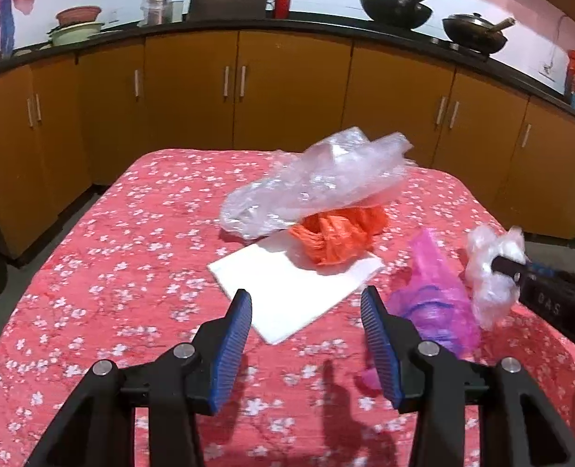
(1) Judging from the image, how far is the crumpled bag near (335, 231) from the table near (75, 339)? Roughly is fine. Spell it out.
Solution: Twenty-two centimetres.
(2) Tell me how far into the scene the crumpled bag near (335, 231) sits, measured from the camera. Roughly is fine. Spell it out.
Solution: Twenty-one centimetres.
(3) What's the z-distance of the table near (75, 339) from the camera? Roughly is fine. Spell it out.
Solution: Sixteen centimetres.
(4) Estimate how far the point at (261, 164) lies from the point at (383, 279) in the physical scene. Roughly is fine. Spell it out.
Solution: Twenty-five centimetres.
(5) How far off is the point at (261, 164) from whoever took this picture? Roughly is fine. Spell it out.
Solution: Forty centimetres.
